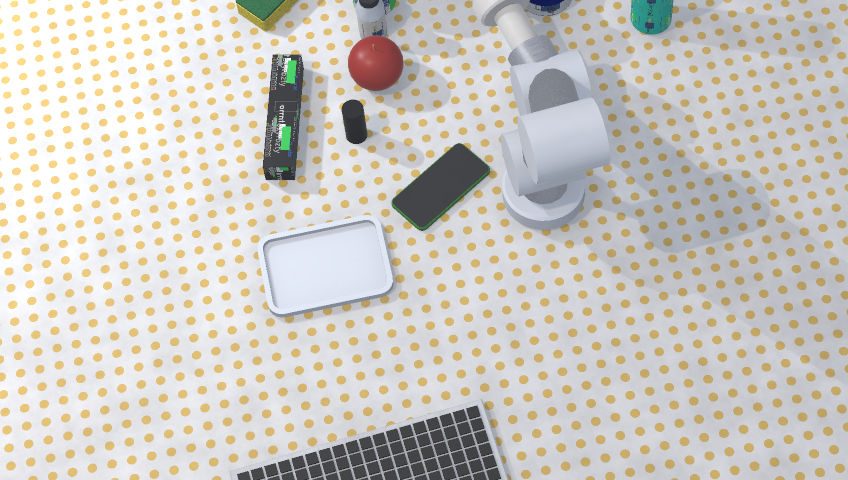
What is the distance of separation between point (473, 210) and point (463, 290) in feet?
0.43

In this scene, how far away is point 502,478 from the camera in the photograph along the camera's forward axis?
8.991ft

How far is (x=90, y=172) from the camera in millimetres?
3019

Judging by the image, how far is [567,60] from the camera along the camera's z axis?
9.666ft

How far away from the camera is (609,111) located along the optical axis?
118.87 inches

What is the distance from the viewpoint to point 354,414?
2.81 meters

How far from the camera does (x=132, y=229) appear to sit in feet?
9.74

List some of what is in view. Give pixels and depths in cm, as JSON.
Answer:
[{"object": "cylinder", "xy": [354, 121], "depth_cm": 296.1}, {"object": "box", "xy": [283, 117], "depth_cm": 300.0}]

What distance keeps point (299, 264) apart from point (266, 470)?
0.32 metres

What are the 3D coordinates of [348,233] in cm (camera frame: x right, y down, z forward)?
(-10.9, -0.9, 294.3)

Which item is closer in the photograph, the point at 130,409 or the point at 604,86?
the point at 130,409

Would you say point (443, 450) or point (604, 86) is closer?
point (443, 450)

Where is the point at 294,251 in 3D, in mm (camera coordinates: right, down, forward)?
(-186, 16, 2934)

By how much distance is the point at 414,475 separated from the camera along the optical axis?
108.14 inches

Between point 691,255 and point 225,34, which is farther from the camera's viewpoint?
point 225,34

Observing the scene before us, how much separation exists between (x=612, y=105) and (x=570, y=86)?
0.19 metres

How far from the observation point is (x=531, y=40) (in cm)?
296.8

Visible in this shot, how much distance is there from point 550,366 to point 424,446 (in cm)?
21.2
